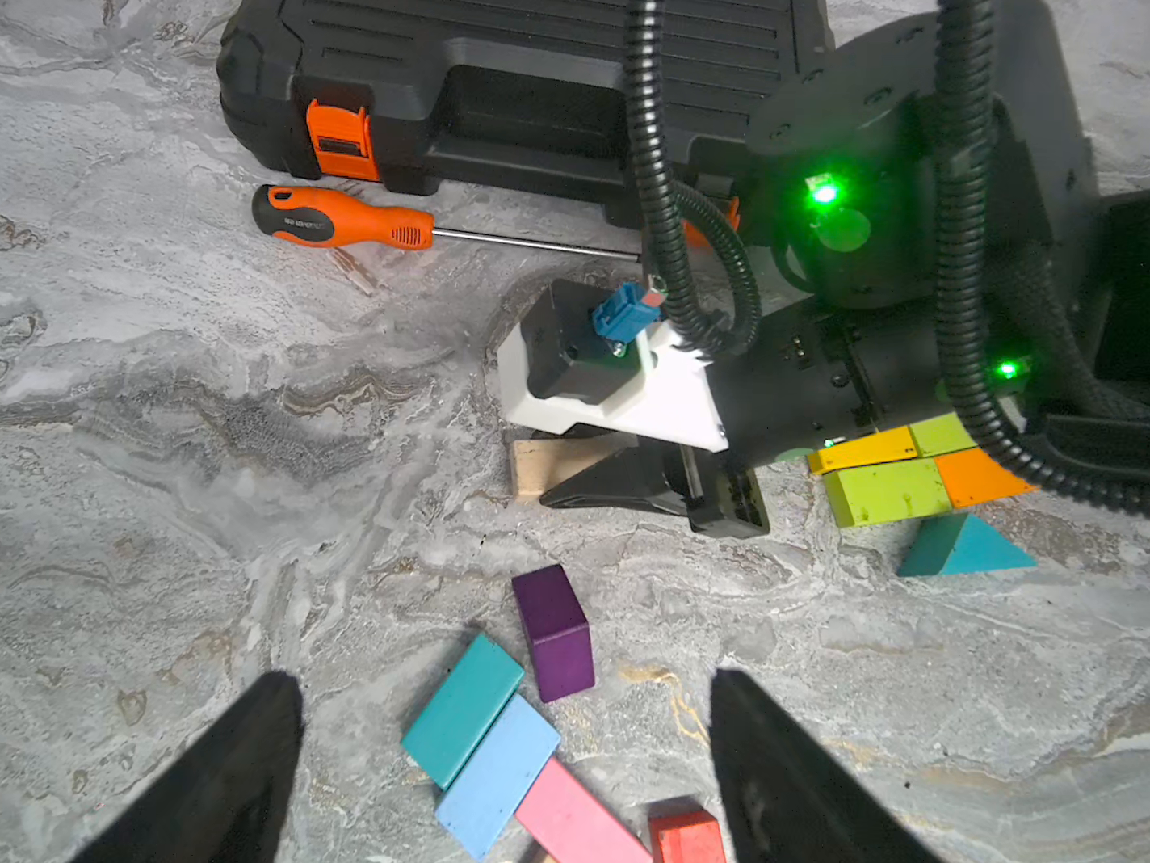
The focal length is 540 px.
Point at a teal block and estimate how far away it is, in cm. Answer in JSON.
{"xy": [464, 708], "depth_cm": 26.1}
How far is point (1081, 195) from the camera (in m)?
0.14
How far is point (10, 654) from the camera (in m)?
0.27
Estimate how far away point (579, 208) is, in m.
0.37
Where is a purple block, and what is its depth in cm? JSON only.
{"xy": [553, 631], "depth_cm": 26.4}
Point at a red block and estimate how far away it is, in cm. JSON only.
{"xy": [690, 857], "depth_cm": 24.9}
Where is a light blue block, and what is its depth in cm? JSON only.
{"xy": [497, 772], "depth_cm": 25.5}
